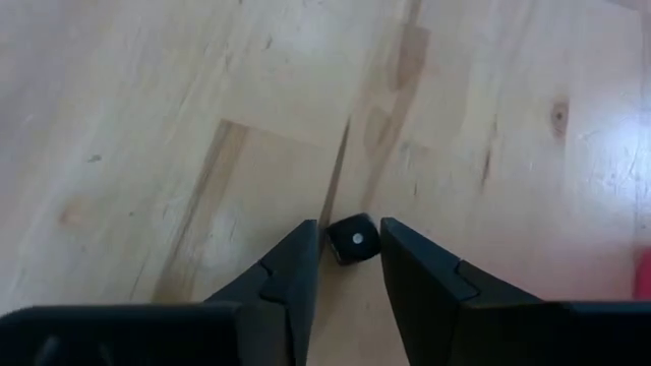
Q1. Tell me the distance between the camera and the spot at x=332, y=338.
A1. 10.6 cm

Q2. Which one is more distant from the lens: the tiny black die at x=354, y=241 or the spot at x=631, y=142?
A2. the spot at x=631, y=142

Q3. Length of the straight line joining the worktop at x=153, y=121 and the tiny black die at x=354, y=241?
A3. 8.0 cm

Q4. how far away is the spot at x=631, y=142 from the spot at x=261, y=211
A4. 15.4 cm

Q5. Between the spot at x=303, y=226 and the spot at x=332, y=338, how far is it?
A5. 3.9 cm

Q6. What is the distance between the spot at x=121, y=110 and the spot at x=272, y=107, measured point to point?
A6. 5.2 cm

